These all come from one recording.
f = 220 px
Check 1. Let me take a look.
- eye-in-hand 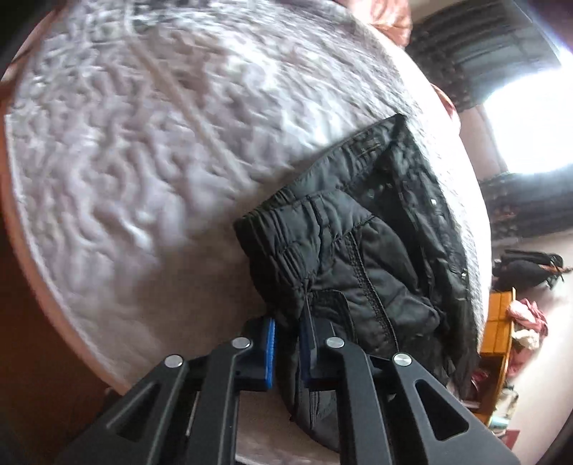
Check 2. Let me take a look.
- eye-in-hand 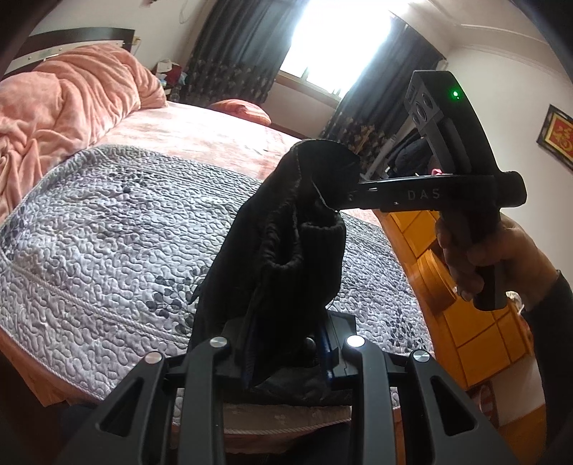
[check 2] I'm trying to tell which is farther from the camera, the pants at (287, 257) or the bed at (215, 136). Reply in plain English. The more distant is the bed.
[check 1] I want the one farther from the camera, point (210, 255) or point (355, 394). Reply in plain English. It's point (210, 255).
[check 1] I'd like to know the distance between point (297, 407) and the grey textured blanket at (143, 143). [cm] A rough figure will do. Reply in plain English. Around 21 cm.
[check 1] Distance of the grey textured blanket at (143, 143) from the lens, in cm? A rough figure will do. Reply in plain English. Looks like 12 cm.
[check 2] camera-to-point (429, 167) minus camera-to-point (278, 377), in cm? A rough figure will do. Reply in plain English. Point (429, 167) is 189 cm farther back.
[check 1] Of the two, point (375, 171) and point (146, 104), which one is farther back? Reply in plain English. Probably point (375, 171).
